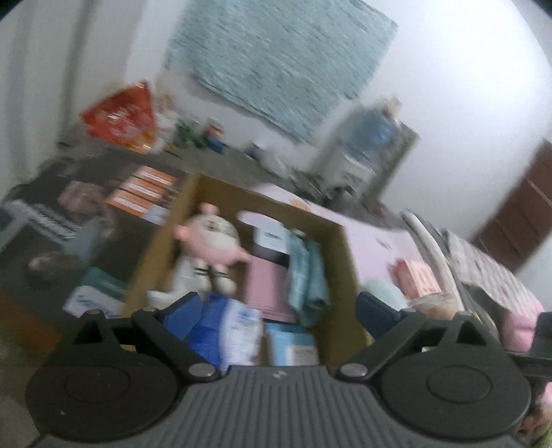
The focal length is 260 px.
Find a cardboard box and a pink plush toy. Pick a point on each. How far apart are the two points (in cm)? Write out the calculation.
Cardboard box: pixel (340, 335), depth ~ 34.5 cm
Pink plush toy: pixel (207, 237), depth ~ 36.9 cm
Gap in the image plane ~ 23.9 cm
Depth gap = 36.9 - 34.5 = 2.4 cm
Straight-line distance = sqrt(gap in the image plane**2 + depth gap**2) = sqrt(23.9**2 + 2.4**2) = 24.0 cm
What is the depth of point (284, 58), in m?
1.425
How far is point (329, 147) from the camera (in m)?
1.911
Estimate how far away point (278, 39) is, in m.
1.333
